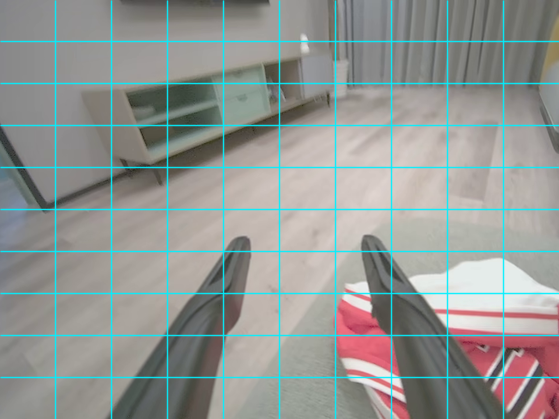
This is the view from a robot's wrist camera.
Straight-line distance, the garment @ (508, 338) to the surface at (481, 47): 11.7 ft.
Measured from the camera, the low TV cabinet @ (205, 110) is 6.2 ft away.
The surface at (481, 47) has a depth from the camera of 8.8 ft.
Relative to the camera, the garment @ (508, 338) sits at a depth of 0.6 ft.
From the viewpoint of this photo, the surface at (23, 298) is 3.2 ft away.
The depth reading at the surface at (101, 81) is 5.2 ft.
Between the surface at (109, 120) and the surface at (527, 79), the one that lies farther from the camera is the surface at (527, 79).
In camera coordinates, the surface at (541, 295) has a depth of 0.6 ft.
